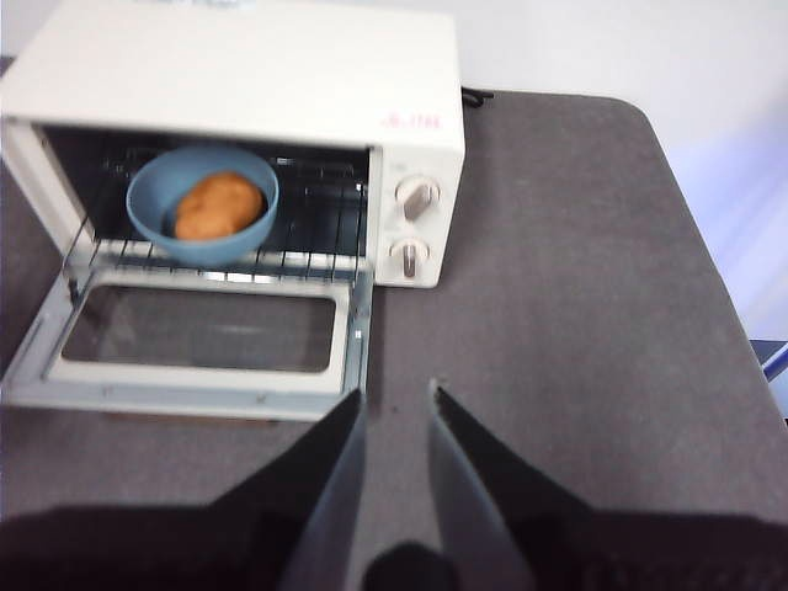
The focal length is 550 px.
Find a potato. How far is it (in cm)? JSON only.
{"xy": [221, 206], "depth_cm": 46.5}
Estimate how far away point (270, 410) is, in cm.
46.3
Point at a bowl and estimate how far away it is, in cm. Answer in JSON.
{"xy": [144, 216], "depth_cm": 47.9}
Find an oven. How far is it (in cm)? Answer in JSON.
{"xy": [246, 69], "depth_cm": 45.2}
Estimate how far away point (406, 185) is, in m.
0.449
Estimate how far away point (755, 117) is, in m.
0.871
